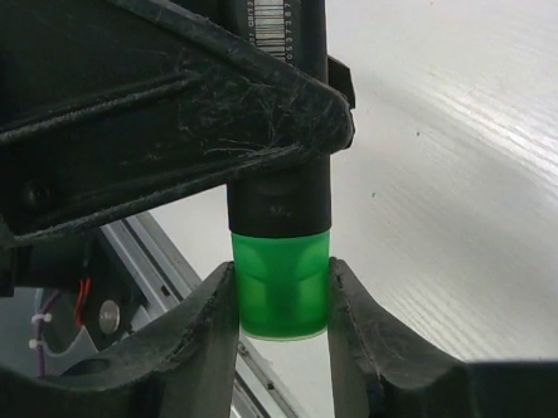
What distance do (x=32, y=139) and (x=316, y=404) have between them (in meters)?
0.248

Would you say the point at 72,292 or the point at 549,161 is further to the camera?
the point at 72,292

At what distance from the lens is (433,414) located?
3.6 centimetres

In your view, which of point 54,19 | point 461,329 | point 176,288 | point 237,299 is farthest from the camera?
point 176,288

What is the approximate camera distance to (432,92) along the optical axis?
0.939 ft

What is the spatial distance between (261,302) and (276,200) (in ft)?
0.094

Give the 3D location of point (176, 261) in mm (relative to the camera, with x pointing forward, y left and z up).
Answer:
(409, 83, -42)

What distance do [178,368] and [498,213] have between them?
8.63 inches

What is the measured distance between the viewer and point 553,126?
24.0 cm

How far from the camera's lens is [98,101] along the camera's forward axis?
10.4 cm

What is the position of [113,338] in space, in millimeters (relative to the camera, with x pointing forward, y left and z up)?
(439, 144, -112)

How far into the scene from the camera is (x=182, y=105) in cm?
10.5

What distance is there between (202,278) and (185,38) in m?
0.303

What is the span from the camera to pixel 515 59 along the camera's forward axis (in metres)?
0.258

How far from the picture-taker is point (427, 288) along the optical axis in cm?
26.9

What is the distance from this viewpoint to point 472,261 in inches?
10.06

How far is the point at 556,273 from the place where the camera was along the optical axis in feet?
0.751

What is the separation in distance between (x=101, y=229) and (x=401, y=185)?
30.7 cm

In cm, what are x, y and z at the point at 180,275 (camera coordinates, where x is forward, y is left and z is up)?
(40.3, 7.8, -5.3)

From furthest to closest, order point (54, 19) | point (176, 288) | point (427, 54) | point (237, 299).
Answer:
point (176, 288) → point (427, 54) → point (237, 299) → point (54, 19)

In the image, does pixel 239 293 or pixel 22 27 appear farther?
pixel 239 293

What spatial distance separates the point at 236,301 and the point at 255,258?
0.042ft

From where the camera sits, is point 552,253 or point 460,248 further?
point 460,248
